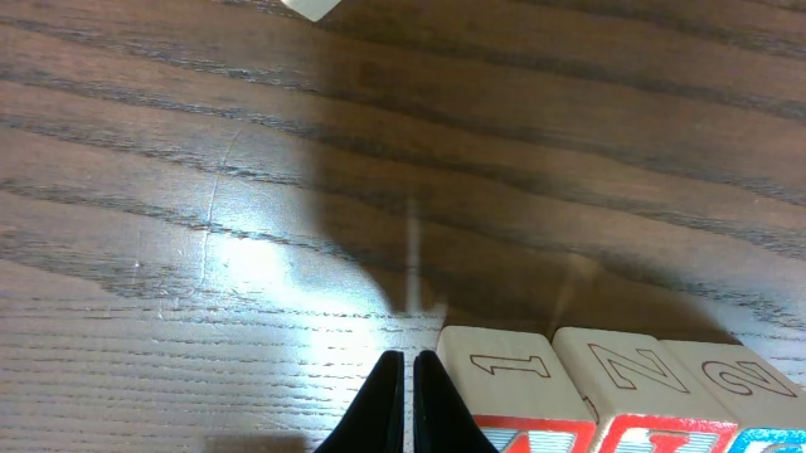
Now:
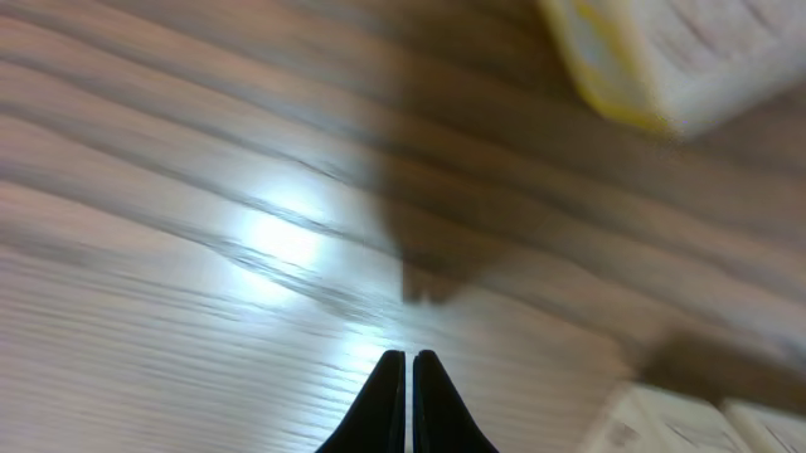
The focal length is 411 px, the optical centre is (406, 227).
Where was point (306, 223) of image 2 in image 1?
[43, 194]
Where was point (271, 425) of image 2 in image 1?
[88, 427]
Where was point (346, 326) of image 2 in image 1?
[130, 303]
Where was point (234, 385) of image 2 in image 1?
[30, 390]
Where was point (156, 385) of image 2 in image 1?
out of view
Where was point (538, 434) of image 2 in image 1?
hidden
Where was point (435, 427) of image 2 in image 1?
on the gripper
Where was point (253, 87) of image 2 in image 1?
out of view
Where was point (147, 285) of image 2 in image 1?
out of view
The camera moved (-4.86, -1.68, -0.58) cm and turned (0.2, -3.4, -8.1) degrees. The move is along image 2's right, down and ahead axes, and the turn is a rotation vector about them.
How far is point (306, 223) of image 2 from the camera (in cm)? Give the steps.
Same point in image 1: (43, 194)
Lens distortion: small
With the camera's turn undone = (43, 194) rotated by (-0.2, 3.4, 8.1) degrees = (92, 150)
Shift in x = 92 − 306 = -214 px
Pixels from centre = 92 − 406 = -314 px
Depth = (focal length × move right − pixels from centre × move ahead) ÷ shift = (411 × (-4.86) − (-314) × (-0.58)) ÷ (-214) = (-1997.46 − 182.12) ÷ (-214) = -2179.58 ÷ (-214) = 10.2 cm
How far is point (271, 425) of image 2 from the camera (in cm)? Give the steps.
Same point in image 1: (88, 427)
Lens distortion: small
With the camera's turn undone = (88, 427) rotated by (-0.2, 3.4, 8.1) degrees = (101, 377)
Shift in x = 101 − 271 = -170 px
Pixels from centre = 101 − 406 = -305 px
Depth = (focal length × move right − pixels from centre × move ahead) ÷ shift = (411 × (-4.86) − (-305) × (-0.58)) ÷ (-170) = (-1997.46 − 176.9) ÷ (-170) = -2174.36 ÷ (-170) = 12.8 cm
